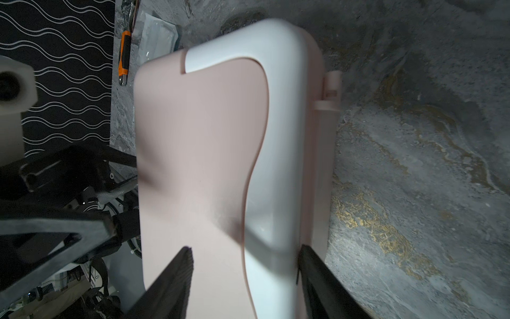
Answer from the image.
lateral correction for the flat white gauze packet at (158, 36): Left
jaw tips to the flat white gauze packet at (158, 36) forward along the gripper's axis: 35.9 cm
